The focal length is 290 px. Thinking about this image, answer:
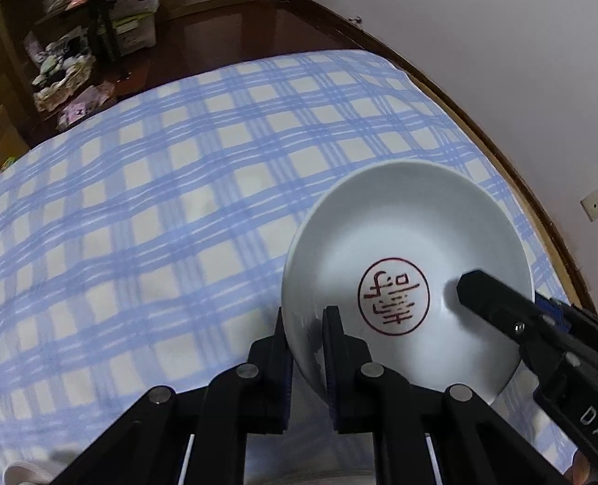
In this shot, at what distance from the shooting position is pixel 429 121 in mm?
298

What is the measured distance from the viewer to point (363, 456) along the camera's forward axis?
0.150 meters

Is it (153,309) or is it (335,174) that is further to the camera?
(335,174)

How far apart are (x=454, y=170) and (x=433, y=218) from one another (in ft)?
0.091

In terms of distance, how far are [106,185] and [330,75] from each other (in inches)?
10.74

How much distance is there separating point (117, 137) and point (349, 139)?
23.5 centimetres

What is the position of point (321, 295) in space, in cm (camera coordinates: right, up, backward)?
(1.0, -2.4, -12.7)

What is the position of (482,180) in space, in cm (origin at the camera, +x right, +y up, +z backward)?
(20.9, 7.2, -27.3)

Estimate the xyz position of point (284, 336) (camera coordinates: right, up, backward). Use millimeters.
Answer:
(-5, -32, -93)

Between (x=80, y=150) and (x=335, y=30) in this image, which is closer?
(x=80, y=150)

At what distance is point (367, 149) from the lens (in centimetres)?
25.2

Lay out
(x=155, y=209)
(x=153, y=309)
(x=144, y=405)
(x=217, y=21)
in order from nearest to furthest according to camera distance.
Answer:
(x=144, y=405) → (x=153, y=309) → (x=155, y=209) → (x=217, y=21)

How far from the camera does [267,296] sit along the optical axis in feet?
0.620

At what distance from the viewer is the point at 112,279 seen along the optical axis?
0.589ft

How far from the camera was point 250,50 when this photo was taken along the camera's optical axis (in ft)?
3.494

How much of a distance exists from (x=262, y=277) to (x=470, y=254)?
0.132 m

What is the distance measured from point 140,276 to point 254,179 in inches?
4.62

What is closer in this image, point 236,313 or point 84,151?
point 236,313

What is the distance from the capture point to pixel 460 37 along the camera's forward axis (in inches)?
27.39

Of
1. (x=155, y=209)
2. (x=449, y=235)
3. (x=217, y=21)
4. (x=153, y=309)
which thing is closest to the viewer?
(x=449, y=235)

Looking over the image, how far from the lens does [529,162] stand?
2.329 feet

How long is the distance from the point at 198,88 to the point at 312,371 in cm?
30.1

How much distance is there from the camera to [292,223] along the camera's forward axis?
0.698 feet
